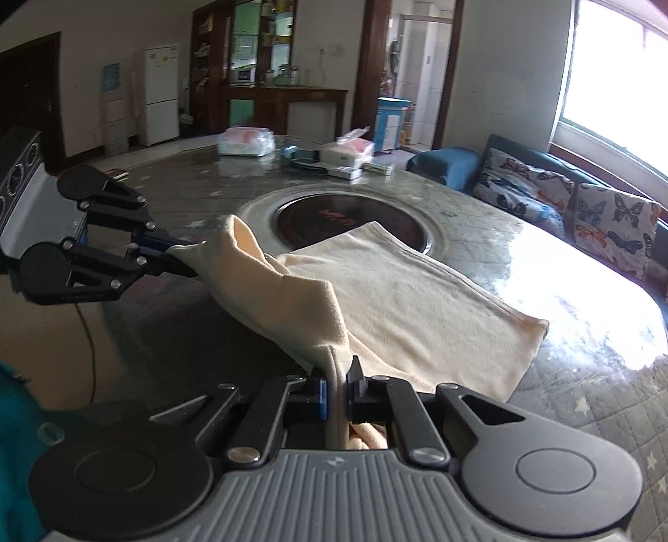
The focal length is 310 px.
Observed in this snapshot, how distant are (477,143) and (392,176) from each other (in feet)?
5.598

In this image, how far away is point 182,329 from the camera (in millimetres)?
267

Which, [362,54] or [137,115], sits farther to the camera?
[137,115]

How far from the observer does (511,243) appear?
49.5 centimetres

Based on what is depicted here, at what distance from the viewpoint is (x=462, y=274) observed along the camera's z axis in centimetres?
38.9

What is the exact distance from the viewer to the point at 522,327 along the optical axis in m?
0.306

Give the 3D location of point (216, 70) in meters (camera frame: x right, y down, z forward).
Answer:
(-1.613, -2.792, 3.468)

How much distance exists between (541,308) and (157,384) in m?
0.440

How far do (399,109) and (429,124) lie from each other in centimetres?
105.3

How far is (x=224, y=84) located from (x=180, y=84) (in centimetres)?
68.7

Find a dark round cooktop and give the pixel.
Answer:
(348,219)

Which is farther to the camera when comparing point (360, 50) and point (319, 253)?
point (360, 50)

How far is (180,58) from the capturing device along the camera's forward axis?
10.880 ft

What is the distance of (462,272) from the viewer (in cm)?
39.2

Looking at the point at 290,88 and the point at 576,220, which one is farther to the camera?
the point at 290,88

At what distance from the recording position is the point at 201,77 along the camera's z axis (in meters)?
3.578

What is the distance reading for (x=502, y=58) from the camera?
5.116ft

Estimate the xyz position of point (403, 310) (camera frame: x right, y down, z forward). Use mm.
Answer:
(70, 40, 312)
